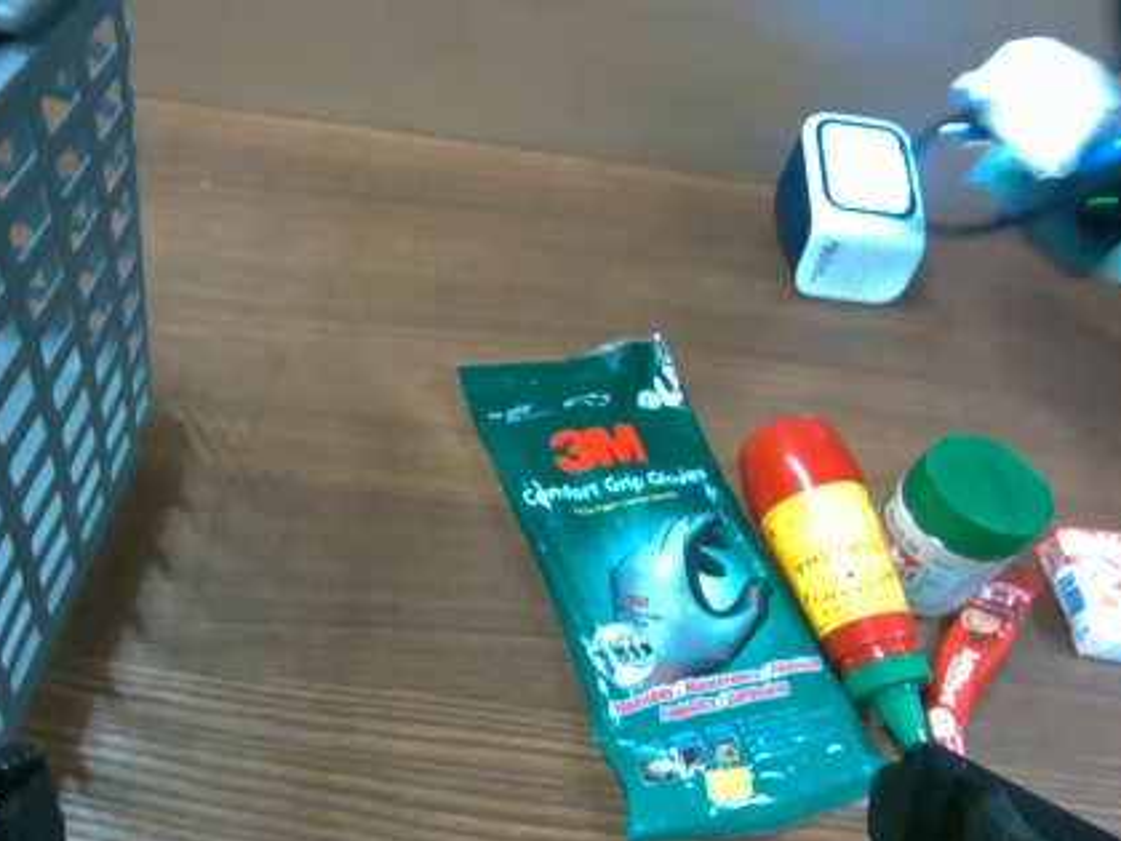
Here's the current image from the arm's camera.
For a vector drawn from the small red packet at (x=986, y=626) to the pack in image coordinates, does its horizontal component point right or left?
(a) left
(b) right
(a)
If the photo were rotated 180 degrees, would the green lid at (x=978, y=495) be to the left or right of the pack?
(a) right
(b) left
(b)
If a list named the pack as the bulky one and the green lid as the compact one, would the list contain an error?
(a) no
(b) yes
(a)
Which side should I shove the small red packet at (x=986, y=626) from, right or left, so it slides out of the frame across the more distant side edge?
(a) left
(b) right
(b)
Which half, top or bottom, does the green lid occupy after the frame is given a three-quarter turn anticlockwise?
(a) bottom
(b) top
(a)
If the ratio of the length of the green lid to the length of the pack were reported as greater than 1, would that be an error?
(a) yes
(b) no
(a)
